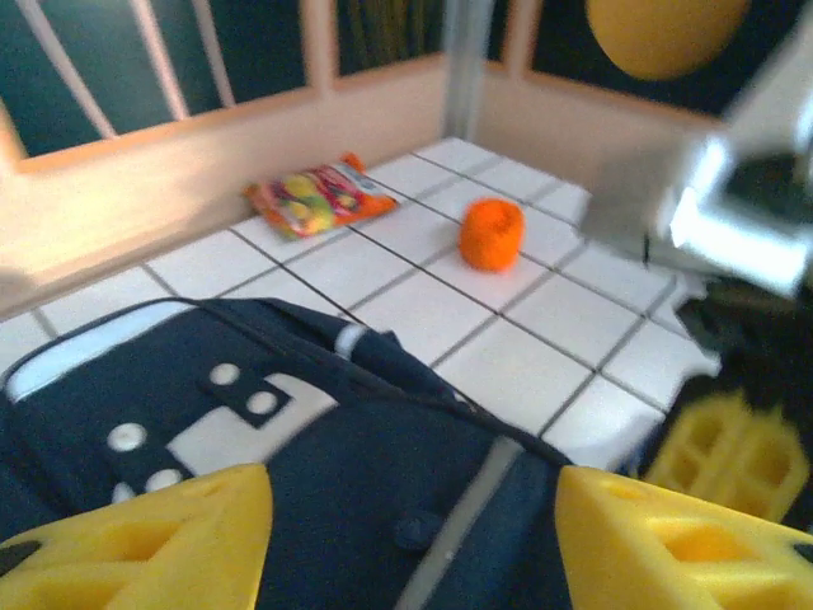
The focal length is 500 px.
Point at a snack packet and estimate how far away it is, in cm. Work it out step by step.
Location: (309, 202)
Endpoints: (263, 216), (372, 182)
Size in the image = √((372 - 263)² + (216 - 182)²) = 114 px
Physical size ≈ 13.2 cm
Depth = focal length × physical size / size in the image = 500 × 13.2 / 114 = 57.9 cm
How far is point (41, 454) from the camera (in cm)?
25.1
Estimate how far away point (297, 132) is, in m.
0.617
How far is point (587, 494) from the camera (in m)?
0.079
